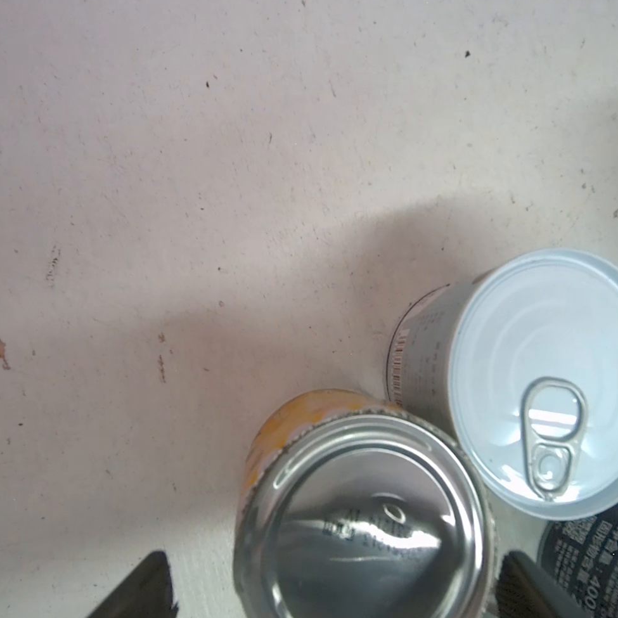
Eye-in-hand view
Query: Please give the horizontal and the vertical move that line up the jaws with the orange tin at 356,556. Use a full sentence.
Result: Relative to where the gripper currently aims, the orange tin at 356,556 lies 0.5 cm to the right and 0.8 cm up.
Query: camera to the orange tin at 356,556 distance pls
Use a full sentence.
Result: The distance between the camera and the orange tin at 356,556 comes out to 9.0 cm.
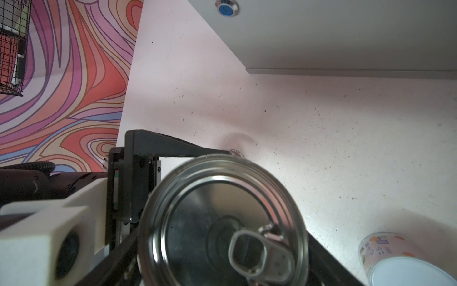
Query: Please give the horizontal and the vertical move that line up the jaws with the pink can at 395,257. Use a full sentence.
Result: Relative to where the gripper currently aims, the pink can at 395,257 lies 19.7 cm to the right and 9.8 cm down.
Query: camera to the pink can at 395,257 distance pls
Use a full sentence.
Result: The distance between the camera and the pink can at 395,257 comes out to 17.6 cm.
